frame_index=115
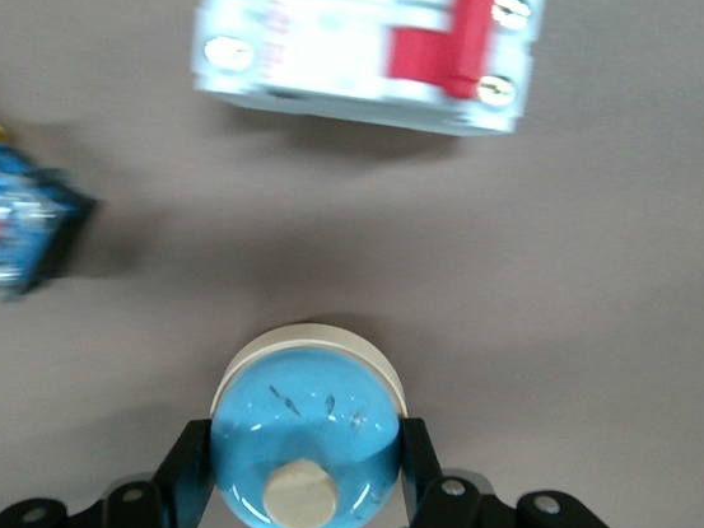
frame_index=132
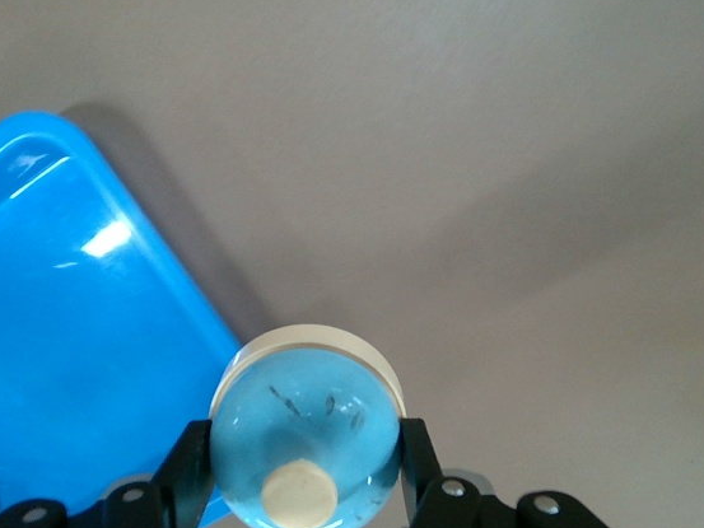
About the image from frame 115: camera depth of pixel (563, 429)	0.185 m
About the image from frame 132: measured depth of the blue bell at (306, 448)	0.131 m
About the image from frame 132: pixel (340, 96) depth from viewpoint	0.280 m
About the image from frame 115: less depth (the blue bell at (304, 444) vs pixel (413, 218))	The blue bell at (304, 444)
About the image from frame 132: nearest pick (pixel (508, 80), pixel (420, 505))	Pixel (420, 505)
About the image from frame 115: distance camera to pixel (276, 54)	0.092 m
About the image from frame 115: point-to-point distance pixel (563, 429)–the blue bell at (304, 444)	0.105 m
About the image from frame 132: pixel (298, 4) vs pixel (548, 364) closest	Pixel (298, 4)
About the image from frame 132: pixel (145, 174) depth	0.294 m
